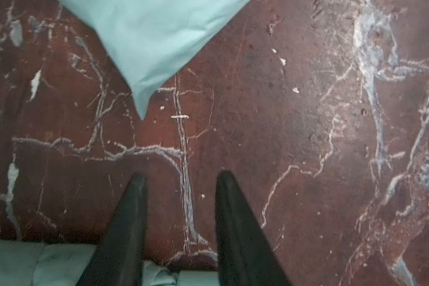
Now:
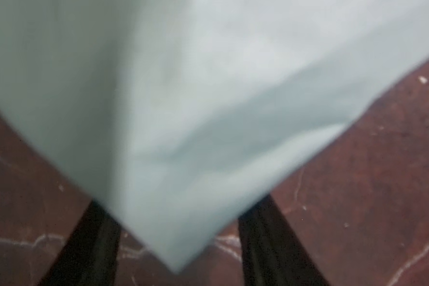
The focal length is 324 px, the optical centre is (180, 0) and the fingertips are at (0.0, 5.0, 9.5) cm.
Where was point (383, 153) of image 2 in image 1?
[259, 96]
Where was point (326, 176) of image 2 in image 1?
[226, 107]
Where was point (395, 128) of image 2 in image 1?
[264, 79]
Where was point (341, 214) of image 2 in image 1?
[236, 136]
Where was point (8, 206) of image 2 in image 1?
[42, 114]
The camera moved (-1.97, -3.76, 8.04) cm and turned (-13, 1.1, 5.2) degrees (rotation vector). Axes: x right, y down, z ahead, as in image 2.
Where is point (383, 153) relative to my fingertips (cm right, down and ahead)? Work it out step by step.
Same point in image 1: (259, 96)
Lens distortion: small
Corrected for the turn = (259, 96) rotated by (13, -1.1, -5.2) degrees = (254, 13)
Shift in y = 13 - 153 = -140 px
Pixels from centre = 13 - 0 = 13 px
Depth = (focal length * move down - pixels from centre * move ahead) / shift = (324 * (-3.76) - 13 * 8.04) / (-140) = (-1218.24 - 104.52) / (-140) = -1322.76 / (-140) = 9.4 cm
Right of the camera: about 5.9 cm
Down from the camera: about 4.2 cm
Offset = (right, down, depth) - fingertips = (5.9, 4.2, 9.4) - (0.0, 5.0, 9.5) = (5.9, -0.8, -0.1) cm
If I closed now, would that point be between the fingertips? no
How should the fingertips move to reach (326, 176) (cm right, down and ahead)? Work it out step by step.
Same point in image 1: (226, 107)
Lens distortion: small
Corrected for the turn = (226, 107) rotated by (13, -1.1, -5.2) degrees = (224, 26)
Shift in y = 26 - 176 = -150 px
Pixels from centre = 26 - 0 = 26 px
Depth = (focal length * move down - pixels from centre * move ahead) / shift = (324 * (-3.76) - 26 * 8.04) / (-150) = (-1218.24 - 209.04) / (-150) = -1427.28 / (-150) = 9.5 cm
Right of the camera: about 4.3 cm
Down from the camera: about 4.8 cm
Offset = (right, down, depth) - fingertips = (4.3, 4.8, 9.5) - (0.0, 5.0, 9.5) = (4.3, -0.2, 0.0) cm
If I closed now, would that point be between the fingertips? maybe
